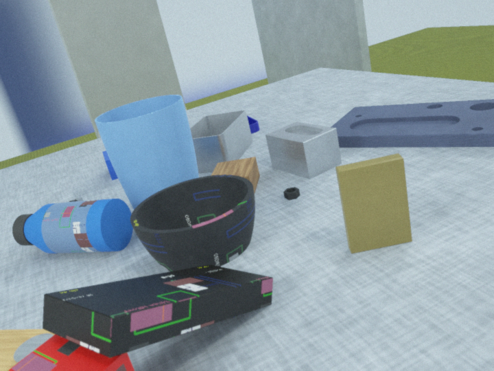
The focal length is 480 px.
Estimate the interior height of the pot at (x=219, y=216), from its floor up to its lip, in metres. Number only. 0.039
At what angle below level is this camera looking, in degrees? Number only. 22
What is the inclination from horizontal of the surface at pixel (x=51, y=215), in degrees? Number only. 32
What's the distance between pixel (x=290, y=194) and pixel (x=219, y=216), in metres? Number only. 0.115
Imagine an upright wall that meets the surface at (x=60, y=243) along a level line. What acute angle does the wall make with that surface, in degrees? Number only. 9
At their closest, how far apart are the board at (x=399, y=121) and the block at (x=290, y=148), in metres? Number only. 0.023
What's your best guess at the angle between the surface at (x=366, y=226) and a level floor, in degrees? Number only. 90
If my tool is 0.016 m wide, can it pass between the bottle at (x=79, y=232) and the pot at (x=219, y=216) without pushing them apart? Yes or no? Yes
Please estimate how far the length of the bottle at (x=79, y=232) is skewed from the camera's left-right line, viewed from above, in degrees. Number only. 18
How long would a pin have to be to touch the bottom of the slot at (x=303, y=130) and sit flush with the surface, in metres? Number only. 0.004
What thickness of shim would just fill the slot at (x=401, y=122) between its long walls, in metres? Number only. 0.039
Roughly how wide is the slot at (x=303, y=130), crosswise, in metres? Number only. 0.022
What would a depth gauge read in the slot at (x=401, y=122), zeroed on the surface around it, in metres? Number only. 0.005
